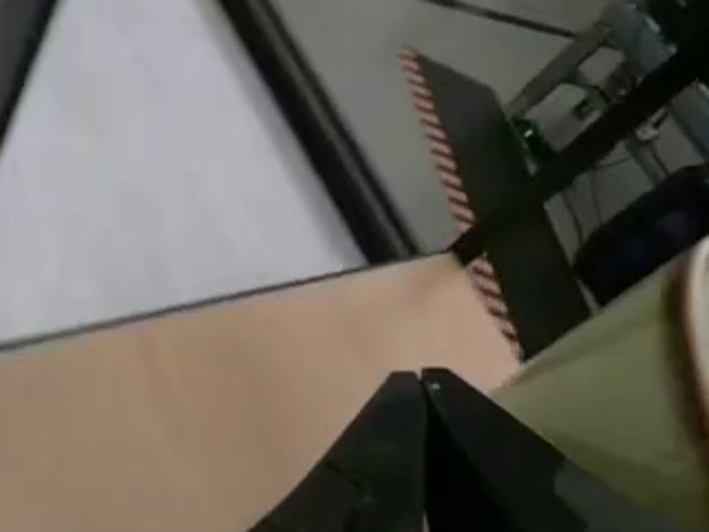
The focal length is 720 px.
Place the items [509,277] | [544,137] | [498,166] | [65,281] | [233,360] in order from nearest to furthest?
[233,360], [65,281], [509,277], [498,166], [544,137]

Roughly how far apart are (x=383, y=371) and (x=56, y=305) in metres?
0.10

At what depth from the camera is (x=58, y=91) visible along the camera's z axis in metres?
0.27

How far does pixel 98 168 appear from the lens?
26.0 cm

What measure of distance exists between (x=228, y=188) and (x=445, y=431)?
0.23m

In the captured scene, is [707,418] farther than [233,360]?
No

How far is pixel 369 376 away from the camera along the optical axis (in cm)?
21.7

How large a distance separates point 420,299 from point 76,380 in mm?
129

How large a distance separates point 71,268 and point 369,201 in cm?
14.2

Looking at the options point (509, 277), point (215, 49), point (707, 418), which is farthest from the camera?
point (509, 277)

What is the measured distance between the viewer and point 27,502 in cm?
13.9

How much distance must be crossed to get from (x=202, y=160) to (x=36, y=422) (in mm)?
165

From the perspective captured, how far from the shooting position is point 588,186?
105.97 inches

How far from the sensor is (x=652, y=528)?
6.0 cm

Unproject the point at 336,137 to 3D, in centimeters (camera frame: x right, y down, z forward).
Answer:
(-0.9, -6.0, 33.9)

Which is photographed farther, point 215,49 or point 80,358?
point 215,49

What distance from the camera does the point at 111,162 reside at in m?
0.27

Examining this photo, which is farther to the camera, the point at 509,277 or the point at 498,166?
the point at 498,166

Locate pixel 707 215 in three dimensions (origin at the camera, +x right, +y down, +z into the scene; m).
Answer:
(1.034, -0.148, 2.098)

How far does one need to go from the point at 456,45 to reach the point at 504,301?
1247 millimetres

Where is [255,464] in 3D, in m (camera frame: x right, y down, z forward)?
(-0.025, 0.049, 0.175)

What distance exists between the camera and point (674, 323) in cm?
9.4

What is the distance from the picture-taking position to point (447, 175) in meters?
2.17
